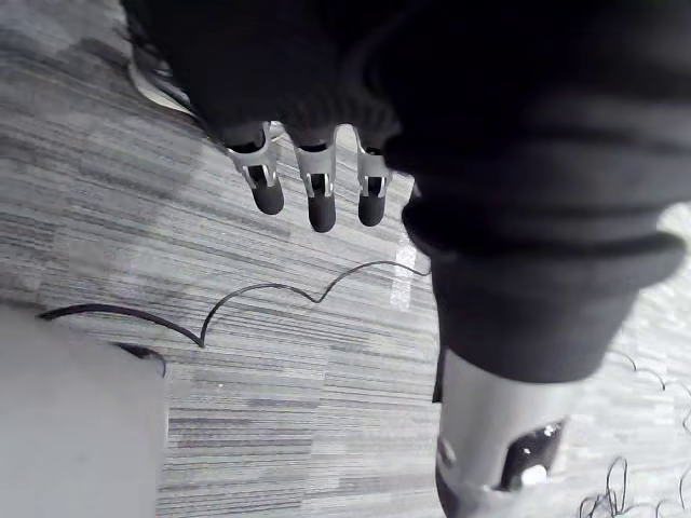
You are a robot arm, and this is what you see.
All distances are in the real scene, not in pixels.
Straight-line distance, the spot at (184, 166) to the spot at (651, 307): 174.4 centimeters.
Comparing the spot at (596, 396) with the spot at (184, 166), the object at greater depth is the spot at (596, 396).
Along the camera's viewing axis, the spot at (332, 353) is 70.6 centimeters out.
